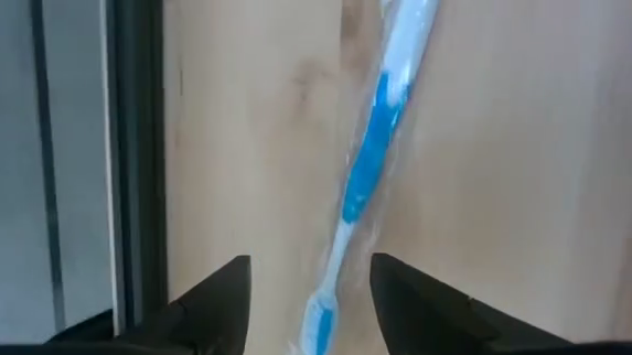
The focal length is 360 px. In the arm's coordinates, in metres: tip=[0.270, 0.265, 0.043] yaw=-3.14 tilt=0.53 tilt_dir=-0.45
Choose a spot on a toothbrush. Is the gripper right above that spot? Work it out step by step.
Toothbrush: at (410, 29)
Where the gripper would land: (362, 232)
Offset right in the image ≈ 0.018 m
Offset up in the image ≈ 0.081 m
Image right, in the arm's axes = (cos(yaw), sin(yaw)) = (cos(-3.14), sin(-3.14)) = (-1.000, -0.002)
Image up, in the arm's axes = (-sin(yaw), cos(yaw)) = (0.002, -1.000)
Move = offset right × image right + offset up × image up = 0.018 × (-1.000, -0.002) + 0.081 × (0.002, -1.000) = (-0.018, -0.081) m
Goal = tip + move = (0.270, 0.265) + (-0.018, -0.081) = (0.252, 0.184) m
Length of the move = √((-0.018)² + (-0.081)²) = 0.083 m
Lined up (within 0.02 m)? 0.083 ≥ 0.02, so no
